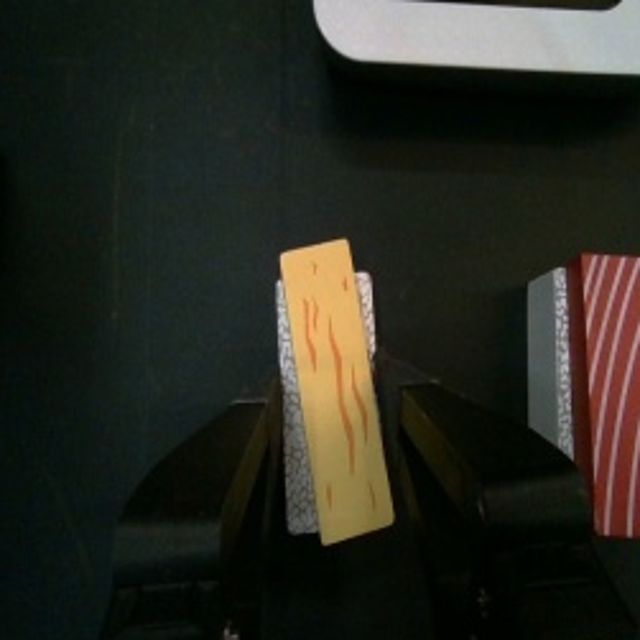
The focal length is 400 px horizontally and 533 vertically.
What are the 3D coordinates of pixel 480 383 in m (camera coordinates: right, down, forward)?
(0.062, 0.018, 0.153)

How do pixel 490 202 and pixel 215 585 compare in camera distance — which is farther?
pixel 490 202

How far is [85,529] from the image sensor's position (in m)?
0.144

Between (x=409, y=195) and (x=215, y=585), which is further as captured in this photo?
(x=409, y=195)

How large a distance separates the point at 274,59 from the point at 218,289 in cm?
7.3

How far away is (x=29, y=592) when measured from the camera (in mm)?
142

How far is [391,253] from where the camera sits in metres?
0.156

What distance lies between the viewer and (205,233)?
6.07 inches

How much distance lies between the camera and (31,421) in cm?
14.7

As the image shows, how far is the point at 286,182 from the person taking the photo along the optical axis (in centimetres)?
15.7

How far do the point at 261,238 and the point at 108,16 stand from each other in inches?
3.64

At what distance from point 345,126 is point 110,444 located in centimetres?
12.8

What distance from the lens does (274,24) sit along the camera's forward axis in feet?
0.531

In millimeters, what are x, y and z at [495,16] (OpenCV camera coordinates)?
(64, -83, 143)

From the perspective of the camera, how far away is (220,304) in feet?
0.499

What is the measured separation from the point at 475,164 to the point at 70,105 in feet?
0.531

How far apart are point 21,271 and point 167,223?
2.21 inches

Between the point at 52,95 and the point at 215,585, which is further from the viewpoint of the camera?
the point at 52,95

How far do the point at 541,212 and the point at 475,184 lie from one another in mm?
28

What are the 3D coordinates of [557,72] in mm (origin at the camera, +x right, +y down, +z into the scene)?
(85, -67, 142)

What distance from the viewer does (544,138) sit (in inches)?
6.38
